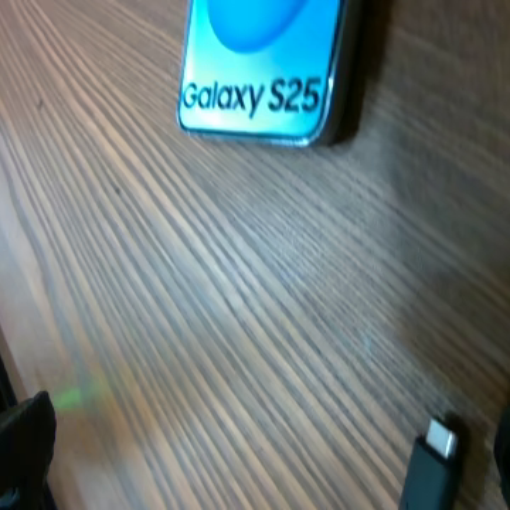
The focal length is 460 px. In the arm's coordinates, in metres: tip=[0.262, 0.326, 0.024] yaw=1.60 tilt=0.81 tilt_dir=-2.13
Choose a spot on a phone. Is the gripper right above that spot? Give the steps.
Phone: at (269, 47)
Spot straight below the gripper: (365, 384)
Error right in the image ≈ -0.022 m
Error up in the image ≈ 0.092 m
Image right, in the arm's axes = (cos(yaw), sin(yaw)) = (cos(1.60), sin(1.60)) = (-0.029, 1.000)
Image up, in the arm's axes = (-sin(yaw), cos(yaw)) = (-1.000, -0.029)
Move = error right × image right + error up × image up = -0.022 × (-0.029, 1.000) + 0.092 × (-1.000, -0.029) = (-0.091, -0.025) m
Goal = tip + move = (0.262, 0.326) + (-0.091, -0.025) = (0.171, 0.301) m
Length of the move = √((-0.091)² + (-0.025)²) = 0.094 m
Lined up (within 0.02 m)? 0.094 ≥ 0.02, so no
